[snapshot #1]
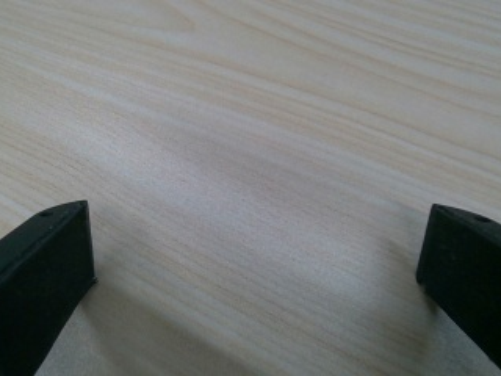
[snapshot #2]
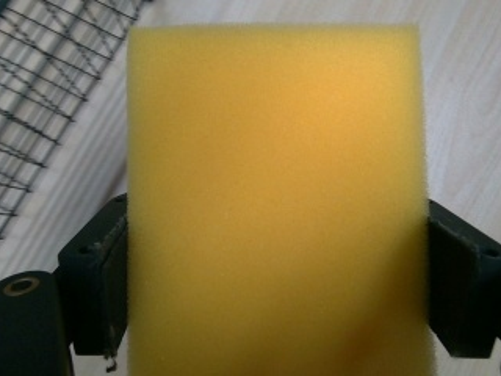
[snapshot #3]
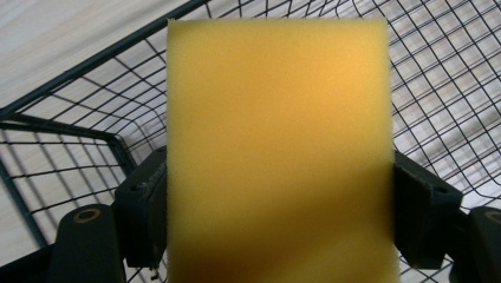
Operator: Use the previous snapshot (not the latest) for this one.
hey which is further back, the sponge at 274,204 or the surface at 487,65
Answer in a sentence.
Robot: The surface at 487,65 is farther.
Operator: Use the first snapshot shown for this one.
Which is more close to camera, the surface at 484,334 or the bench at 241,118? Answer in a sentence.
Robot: The surface at 484,334 is nearer.
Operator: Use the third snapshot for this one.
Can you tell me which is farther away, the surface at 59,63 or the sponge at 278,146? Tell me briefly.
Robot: The surface at 59,63, I'd say.
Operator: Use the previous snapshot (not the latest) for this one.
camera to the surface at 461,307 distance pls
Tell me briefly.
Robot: Around 6.7 cm.
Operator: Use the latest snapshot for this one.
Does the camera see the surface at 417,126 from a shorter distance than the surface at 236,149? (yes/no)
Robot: No.
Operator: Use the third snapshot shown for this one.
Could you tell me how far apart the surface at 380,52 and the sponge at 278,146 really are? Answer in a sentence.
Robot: The distance is about 3.8 cm.
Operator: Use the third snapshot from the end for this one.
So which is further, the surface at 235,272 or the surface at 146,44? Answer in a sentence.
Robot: The surface at 146,44 is further away.
